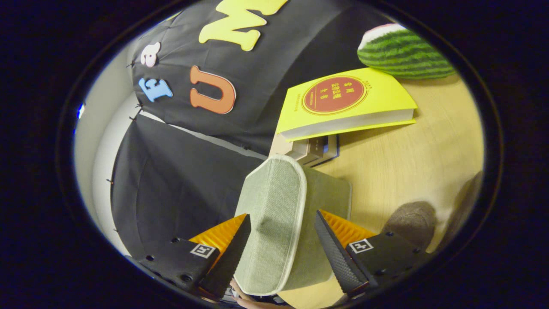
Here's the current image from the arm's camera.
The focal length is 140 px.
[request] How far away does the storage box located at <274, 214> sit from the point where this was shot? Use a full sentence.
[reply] Seen from the camera, the storage box located at <274, 214> lies at a depth of 15.9 cm.
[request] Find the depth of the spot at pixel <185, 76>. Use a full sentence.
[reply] The distance between the camera and the spot at pixel <185, 76> comes out to 50.2 cm.
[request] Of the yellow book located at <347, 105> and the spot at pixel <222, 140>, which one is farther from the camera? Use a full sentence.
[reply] Comparing how far the spot at pixel <222, 140> and the yellow book located at <347, 105> are from the camera, the farther is the spot at pixel <222, 140>.
